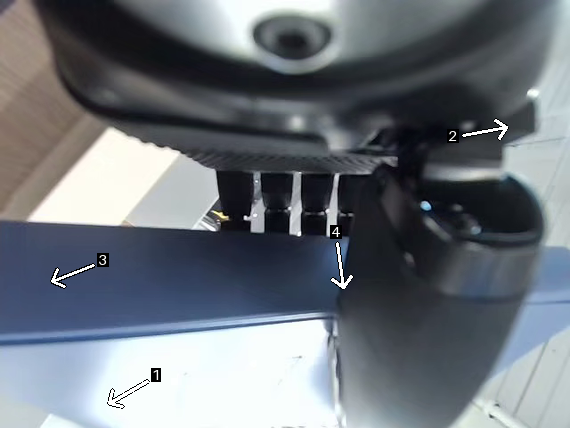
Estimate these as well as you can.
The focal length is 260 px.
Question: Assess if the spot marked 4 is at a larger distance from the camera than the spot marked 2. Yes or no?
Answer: Yes.

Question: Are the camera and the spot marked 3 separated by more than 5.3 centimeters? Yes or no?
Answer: Yes.

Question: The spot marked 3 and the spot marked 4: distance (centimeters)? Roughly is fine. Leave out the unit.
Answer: 8

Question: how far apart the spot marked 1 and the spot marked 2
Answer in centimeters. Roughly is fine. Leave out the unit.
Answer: 13

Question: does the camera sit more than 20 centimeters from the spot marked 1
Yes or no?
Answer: No.

